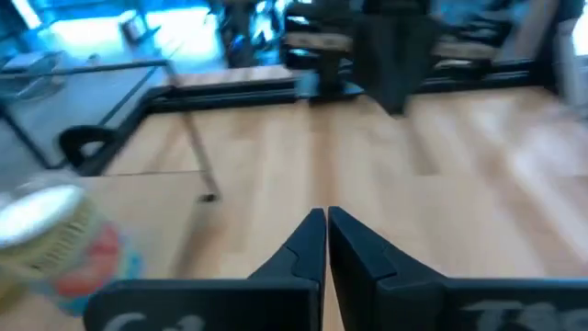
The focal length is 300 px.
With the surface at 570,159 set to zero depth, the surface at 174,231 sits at -0.076 meters.
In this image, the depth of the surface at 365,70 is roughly 0.232 meters.
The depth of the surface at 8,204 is 0.194 meters.
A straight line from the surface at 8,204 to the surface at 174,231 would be 0.128 meters long.
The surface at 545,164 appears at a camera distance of 0.370 meters.
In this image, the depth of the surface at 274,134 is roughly 0.479 meters.
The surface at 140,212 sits 0.318 meters from the camera.
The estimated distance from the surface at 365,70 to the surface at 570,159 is 0.330 meters.
